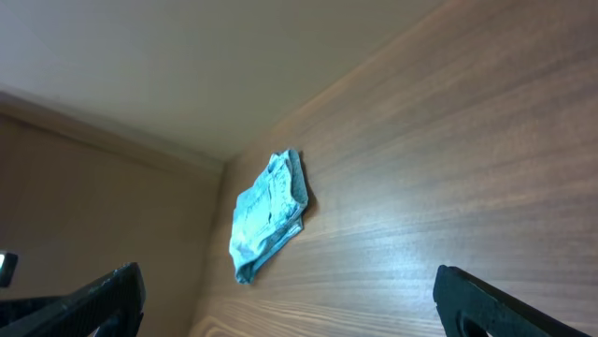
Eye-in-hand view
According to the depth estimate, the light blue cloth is 0.73 m from the camera.
